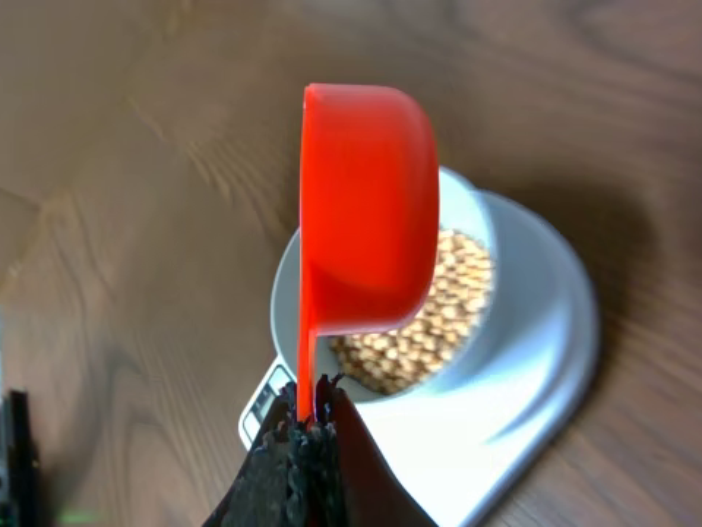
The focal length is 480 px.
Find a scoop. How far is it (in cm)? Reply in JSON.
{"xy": [369, 166], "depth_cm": 9.5}
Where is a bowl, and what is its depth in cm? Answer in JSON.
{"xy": [464, 212], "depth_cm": 21.7}
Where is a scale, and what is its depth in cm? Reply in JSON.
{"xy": [459, 436], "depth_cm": 21.5}
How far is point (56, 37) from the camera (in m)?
0.781
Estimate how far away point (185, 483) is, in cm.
37.2
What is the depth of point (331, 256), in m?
0.092
